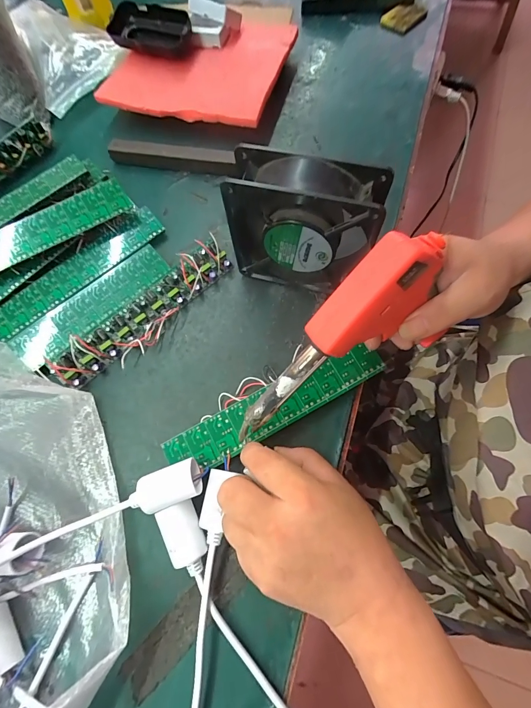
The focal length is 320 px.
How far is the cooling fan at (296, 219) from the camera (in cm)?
28.5
